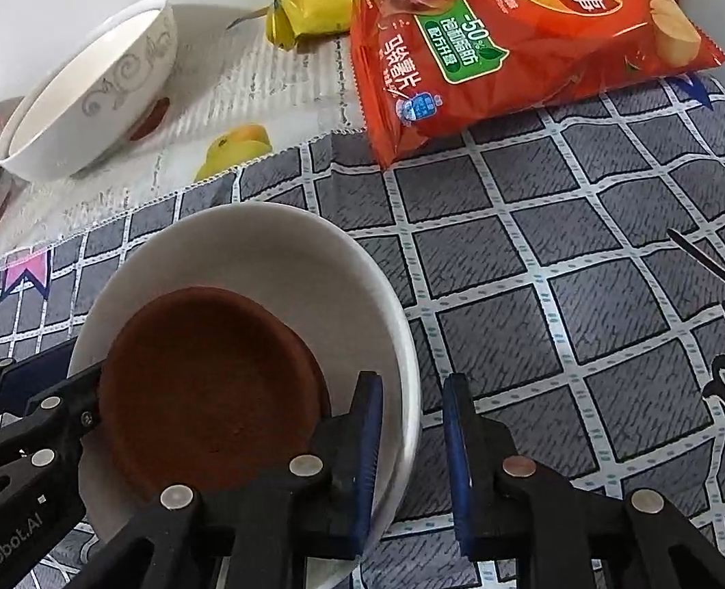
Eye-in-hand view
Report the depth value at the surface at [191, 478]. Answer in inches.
The depth is 4.4 inches.
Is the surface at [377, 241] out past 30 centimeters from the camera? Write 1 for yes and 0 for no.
0
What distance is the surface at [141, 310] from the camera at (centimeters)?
Roughly 12.0 centimeters from the viewpoint.
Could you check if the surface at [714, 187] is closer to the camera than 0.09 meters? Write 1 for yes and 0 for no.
0
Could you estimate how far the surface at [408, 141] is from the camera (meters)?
I'd say 0.170 meters.
